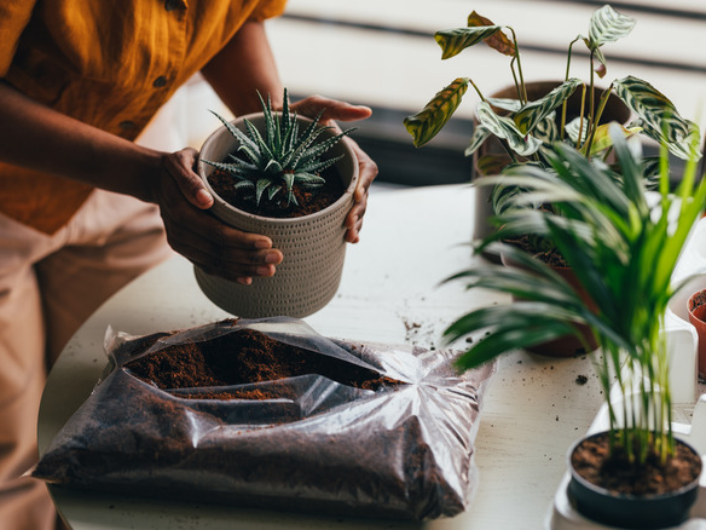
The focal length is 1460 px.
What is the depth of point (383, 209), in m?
1.689
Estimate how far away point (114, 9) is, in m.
1.440
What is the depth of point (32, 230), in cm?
168.6
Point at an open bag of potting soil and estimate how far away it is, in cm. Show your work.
Location: (275, 422)
Endpoints: (75, 415), (474, 430)
Size in the image = sqrt((474 - 75)^2 + (430 - 415)^2) = 399 px
Actual size: about 34.3 cm
Distance from the camera = focal length * actual size / size in the image = 1460 * 34.3 / 399 = 125.5 cm
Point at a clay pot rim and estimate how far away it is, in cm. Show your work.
Location: (276, 219)
Endpoints: (198, 165), (358, 184)
Size in the image = sqrt((358 - 198)^2 + (184 - 165)^2) = 161 px
Actual size: about 15.3 cm
Distance from the camera = focal length * actual size / size in the image = 1460 * 15.3 / 161 = 138.7 cm
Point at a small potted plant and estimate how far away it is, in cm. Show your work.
Location: (282, 206)
Endpoints: (284, 90), (284, 315)
Size in the image = 315 - 90 = 225 px
Actual size: about 21.1 cm
Distance from the camera = focal length * actual size / size in the image = 1460 * 21.1 / 225 = 136.9 cm
